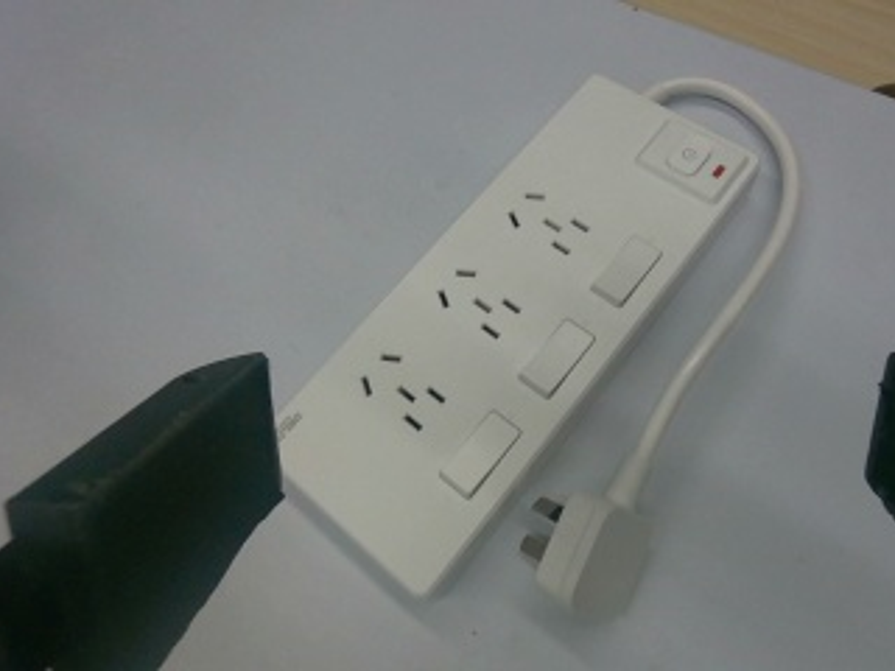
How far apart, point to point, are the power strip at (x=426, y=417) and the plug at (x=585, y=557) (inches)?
Approximately 2.9 inches.

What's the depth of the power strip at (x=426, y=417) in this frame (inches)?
Approximately 8.5 inches.

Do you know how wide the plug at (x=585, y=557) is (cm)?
Approximately 3.9 centimetres.

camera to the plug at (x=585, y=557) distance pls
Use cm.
Approximately 18.2 centimetres.

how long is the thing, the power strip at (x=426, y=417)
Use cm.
Approximately 21.1 centimetres.

